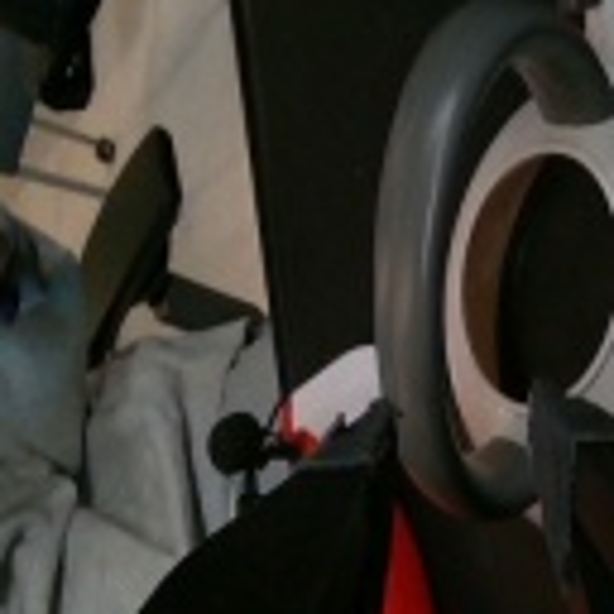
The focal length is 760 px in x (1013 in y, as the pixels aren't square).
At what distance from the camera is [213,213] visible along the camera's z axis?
2065 mm

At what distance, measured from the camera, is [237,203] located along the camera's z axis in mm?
1966

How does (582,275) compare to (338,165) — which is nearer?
(582,275)

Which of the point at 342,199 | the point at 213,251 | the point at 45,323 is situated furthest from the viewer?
the point at 213,251

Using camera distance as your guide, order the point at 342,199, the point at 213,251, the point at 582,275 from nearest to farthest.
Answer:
1. the point at 582,275
2. the point at 342,199
3. the point at 213,251

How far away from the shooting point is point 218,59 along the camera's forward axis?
216.4 cm

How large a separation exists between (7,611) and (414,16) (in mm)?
553

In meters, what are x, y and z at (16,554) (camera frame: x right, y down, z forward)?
(-0.263, 0.170, 0.732)

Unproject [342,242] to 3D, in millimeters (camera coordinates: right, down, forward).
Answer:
(19, -25, 386)

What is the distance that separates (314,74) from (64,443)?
1.506ft

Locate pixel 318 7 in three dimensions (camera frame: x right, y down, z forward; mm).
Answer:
(8, -126, 430)

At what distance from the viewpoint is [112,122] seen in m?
2.736

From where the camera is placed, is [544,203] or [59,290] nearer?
[544,203]

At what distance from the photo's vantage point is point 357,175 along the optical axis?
0.382 metres

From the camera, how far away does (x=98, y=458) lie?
30.97 inches

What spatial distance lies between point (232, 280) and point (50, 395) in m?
1.208

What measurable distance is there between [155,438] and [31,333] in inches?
5.25

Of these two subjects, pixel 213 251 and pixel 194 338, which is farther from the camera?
pixel 213 251

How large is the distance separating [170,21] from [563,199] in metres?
2.337

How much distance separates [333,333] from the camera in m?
0.385

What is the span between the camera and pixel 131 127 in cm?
258.8

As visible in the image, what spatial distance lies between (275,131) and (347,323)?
0.118 metres

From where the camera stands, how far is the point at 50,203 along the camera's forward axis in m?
3.085
